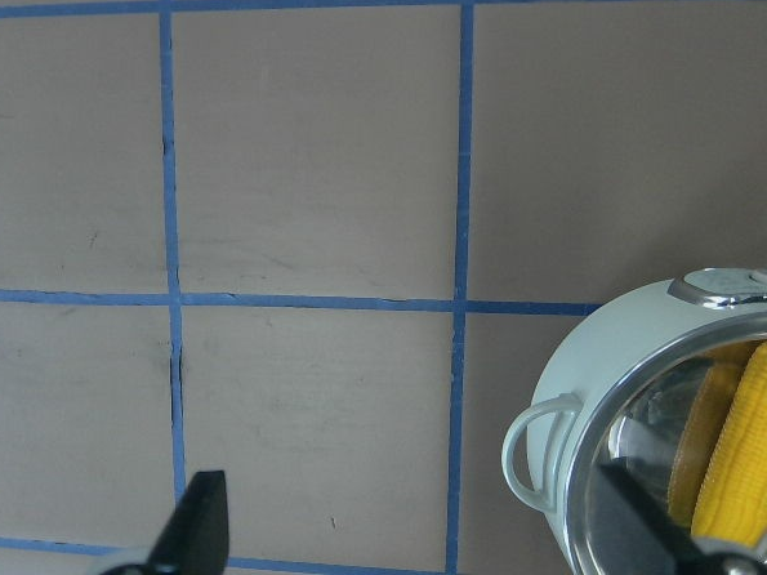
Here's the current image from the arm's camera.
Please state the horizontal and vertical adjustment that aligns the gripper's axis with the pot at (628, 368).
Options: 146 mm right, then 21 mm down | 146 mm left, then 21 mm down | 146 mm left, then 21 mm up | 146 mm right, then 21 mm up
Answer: 146 mm right, then 21 mm down
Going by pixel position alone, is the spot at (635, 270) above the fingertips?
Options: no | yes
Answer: yes
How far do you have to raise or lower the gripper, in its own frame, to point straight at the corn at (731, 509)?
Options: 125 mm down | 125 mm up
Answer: 125 mm down
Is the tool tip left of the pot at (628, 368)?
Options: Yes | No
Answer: Yes
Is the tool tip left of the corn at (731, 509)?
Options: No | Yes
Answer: Yes
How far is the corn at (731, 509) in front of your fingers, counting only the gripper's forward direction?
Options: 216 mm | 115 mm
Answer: 216 mm
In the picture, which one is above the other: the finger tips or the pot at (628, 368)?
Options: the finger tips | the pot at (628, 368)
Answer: the pot at (628, 368)
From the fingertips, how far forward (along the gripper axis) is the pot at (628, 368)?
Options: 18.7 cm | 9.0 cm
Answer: 18.7 cm
